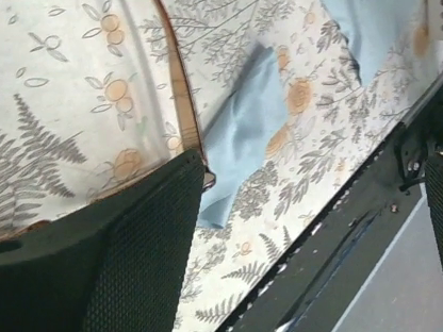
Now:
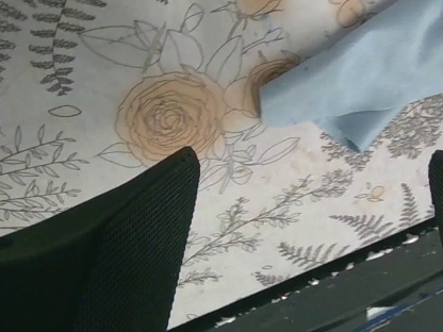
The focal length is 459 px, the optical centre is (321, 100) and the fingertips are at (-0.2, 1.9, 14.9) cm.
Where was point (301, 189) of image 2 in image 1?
[196, 269]
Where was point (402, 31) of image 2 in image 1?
[218, 147]
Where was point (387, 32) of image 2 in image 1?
[210, 152]
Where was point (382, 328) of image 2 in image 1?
out of view
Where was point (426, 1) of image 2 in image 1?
[225, 124]
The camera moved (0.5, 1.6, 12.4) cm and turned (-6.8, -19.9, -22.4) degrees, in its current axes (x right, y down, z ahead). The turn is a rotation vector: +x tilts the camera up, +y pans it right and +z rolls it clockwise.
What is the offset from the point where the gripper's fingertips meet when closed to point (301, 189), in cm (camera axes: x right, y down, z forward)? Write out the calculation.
In image 1: (196, 269)
Lens distortion: small, but there's too little parallax to triangulate reliably
Depth ≈ 21.6 cm
Right of the camera = (x - centre x) * depth / focal length = (301 - 321) * 21.6 / 459 = -0.9 cm
Down from the camera = (y - centre y) * depth / focal length = (189 - 100) * 21.6 / 459 = 4.2 cm
Offset = (right, down, depth) - fingertips = (-0.9, 4.2, 21.6) - (-0.2, 1.9, 14.9) = (-0.7, 2.3, 6.7) cm
Is that point where the fingertips would close? no
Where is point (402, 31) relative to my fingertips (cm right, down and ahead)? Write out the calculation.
In image 1: (218, 147)
Lens distortion: small
With the camera's turn undone = (218, 147) rotated by (6.8, 19.9, 22.4) degrees = (376, 82)
Disparity in y = 82 - 31 = 51 px
Pixels from centre = 82 - 100 = -18 px
Depth = (focal length * move down - pixels from centre * move ahead) / disparity = (459 * 1.6 - (-18) * 12.4) / 51 = (734.4 - (-223.2)) / 51 = 957.6 / 51 = 18.8 cm
Right of the camera = (x - centre x) * depth / focal length = (402 - 321) * 18.8 / 459 = 3.3 cm
Down from the camera = (y - centre y) * depth / focal length = (31 - 100) * 18.8 / 459 = -2.8 cm
Offset = (right, down, depth) - fingertips = (3.3, -2.8, 18.8) - (-0.2, 1.9, 14.9) = (3.5, -4.7, 3.9) cm
Is that point where the fingertips would close? no
